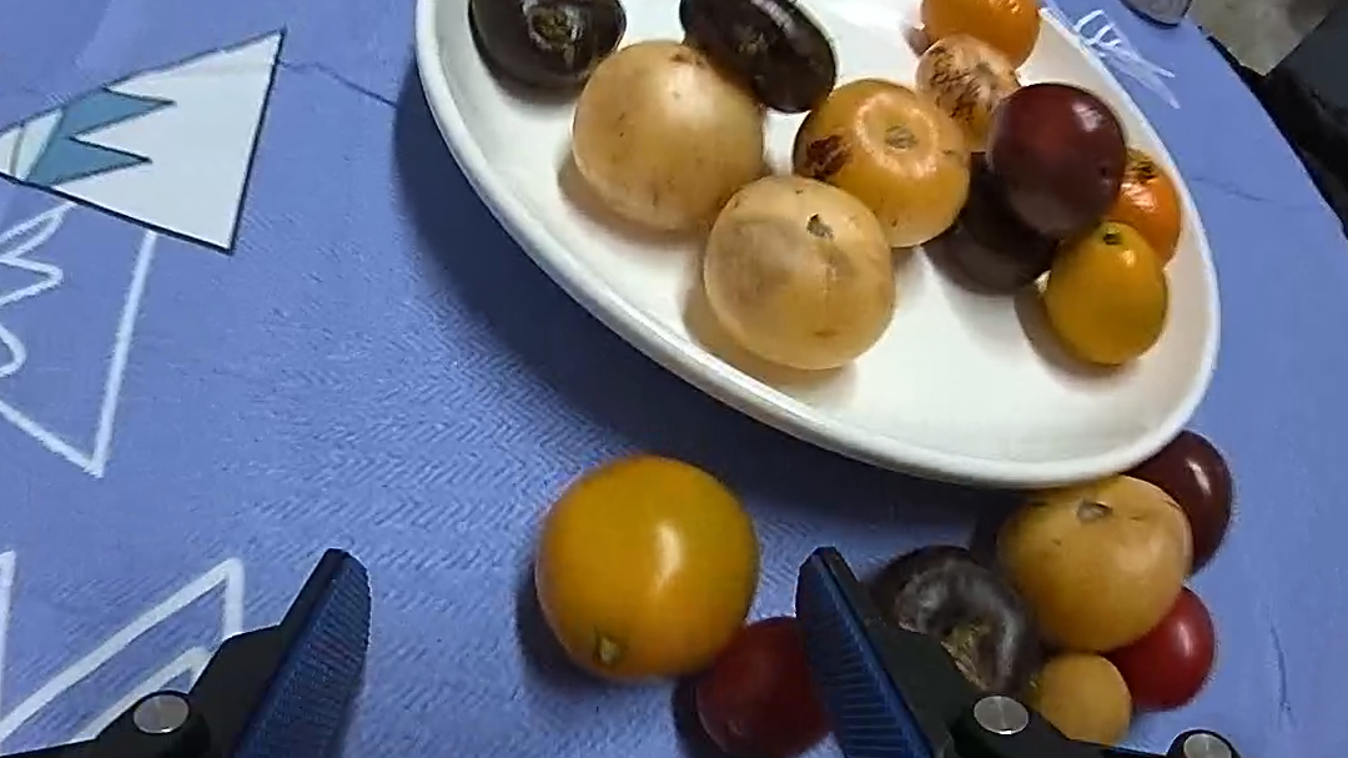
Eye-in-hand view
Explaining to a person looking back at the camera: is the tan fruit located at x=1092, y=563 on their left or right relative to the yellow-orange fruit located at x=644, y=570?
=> Left
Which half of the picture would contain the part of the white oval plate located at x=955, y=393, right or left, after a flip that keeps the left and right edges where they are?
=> Right
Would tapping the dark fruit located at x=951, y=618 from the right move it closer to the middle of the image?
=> Yes
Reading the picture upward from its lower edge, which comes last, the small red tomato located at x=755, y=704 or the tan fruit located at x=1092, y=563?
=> The tan fruit
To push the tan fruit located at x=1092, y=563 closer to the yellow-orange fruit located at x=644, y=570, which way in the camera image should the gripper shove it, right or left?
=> Left
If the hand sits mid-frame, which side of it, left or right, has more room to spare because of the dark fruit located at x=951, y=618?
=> Left
